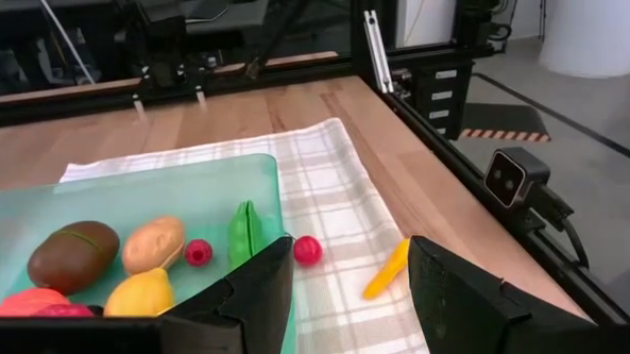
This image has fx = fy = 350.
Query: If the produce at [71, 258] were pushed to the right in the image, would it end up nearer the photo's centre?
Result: yes
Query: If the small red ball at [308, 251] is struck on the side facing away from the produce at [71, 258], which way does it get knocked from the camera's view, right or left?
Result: left
